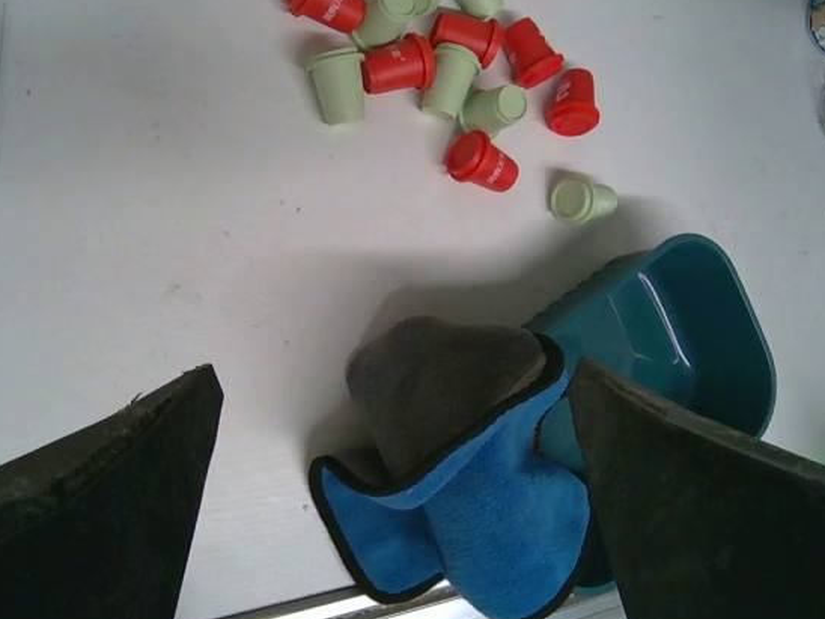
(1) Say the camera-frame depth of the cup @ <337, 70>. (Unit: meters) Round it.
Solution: 0.36 meters
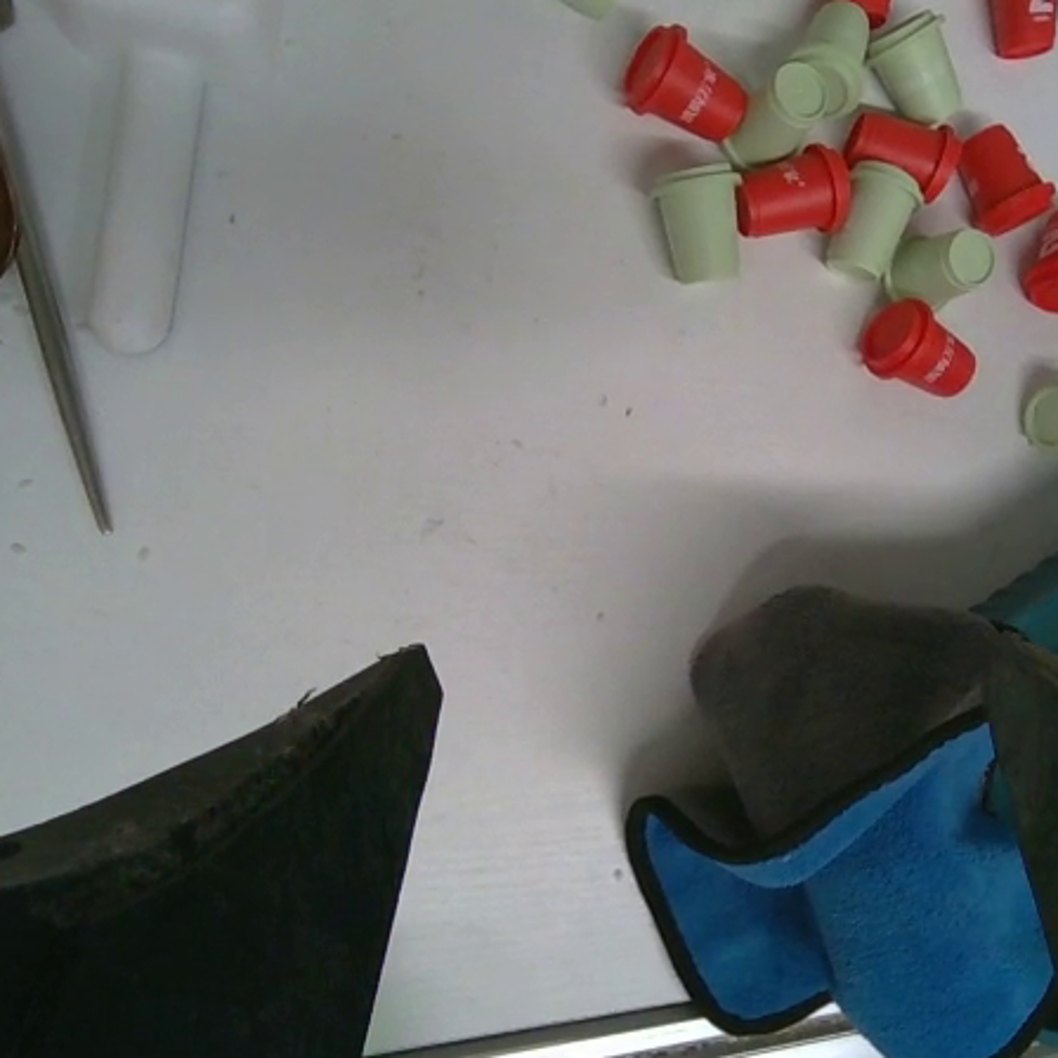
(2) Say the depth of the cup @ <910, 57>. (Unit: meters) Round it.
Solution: 0.40 meters
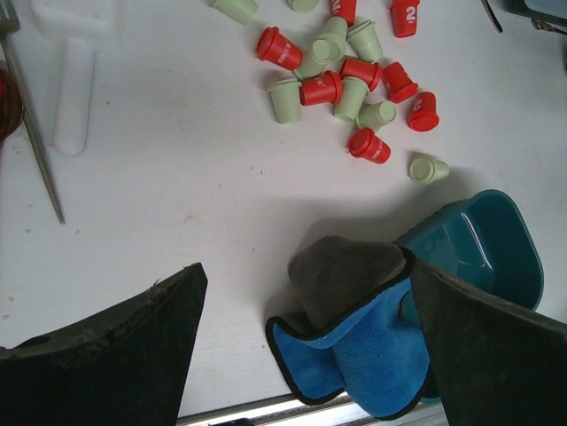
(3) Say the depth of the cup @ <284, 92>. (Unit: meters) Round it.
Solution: 0.36 meters
